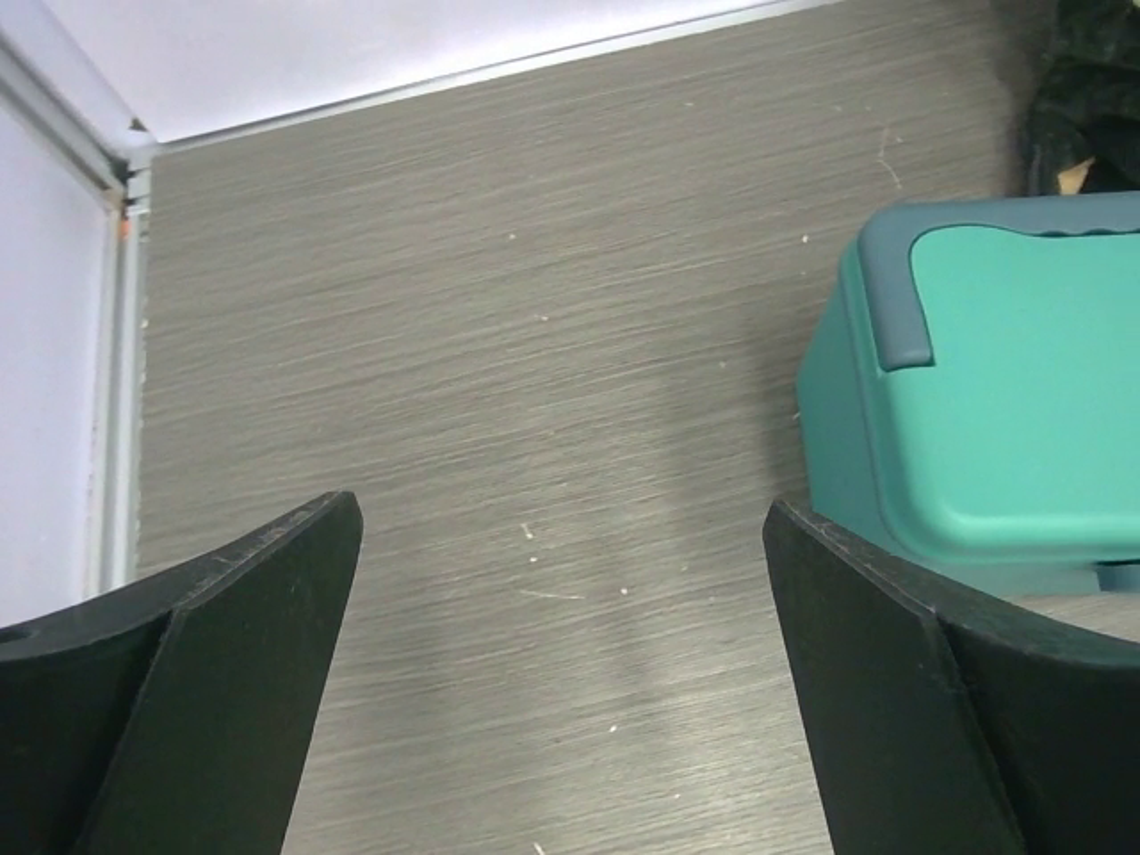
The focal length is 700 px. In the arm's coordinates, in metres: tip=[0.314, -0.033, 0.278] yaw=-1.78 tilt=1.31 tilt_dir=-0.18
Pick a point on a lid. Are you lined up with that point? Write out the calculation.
Lid: pixel (1010, 446)
Going straight down, the gripper lands at: (610, 656)
Offset right in the picture ~ 0.154 m
Offset up in the picture ~ 0.054 m
Picture right, in the arm's axes = (cos(yaw), sin(yaw)) = (cos(-1.78), sin(-1.78)) = (-0.208, -0.978)
Picture up, in the arm's axes = (-sin(yaw), cos(yaw)) = (0.978, -0.208)
Move = offset right * picture right + offset up * picture up = 0.154 * (-0.208, -0.978) + 0.054 * (0.978, -0.208) = (0.021, -0.162) m
Goal = tip + move = (0.314, -0.033) + (0.021, -0.162) = (0.335, -0.195) m
Length of the move = sqrt(0.021**2 + (-0.162)**2) = 0.163 m
Lined up (within 0.02 m)? 0.163 >= 0.02, so no
